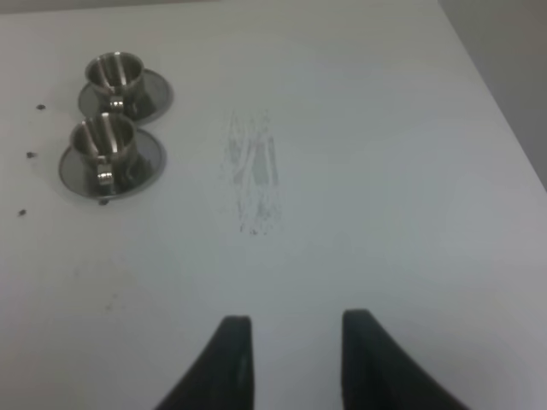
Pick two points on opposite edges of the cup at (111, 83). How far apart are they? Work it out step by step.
Real size ≈ 5.1 cm
Edge pixels: (90, 83), (144, 83)
Size in pixels = 144 - 90 = 54 px
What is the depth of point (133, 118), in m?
0.524
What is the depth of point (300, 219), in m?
0.456
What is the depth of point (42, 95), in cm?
56.0
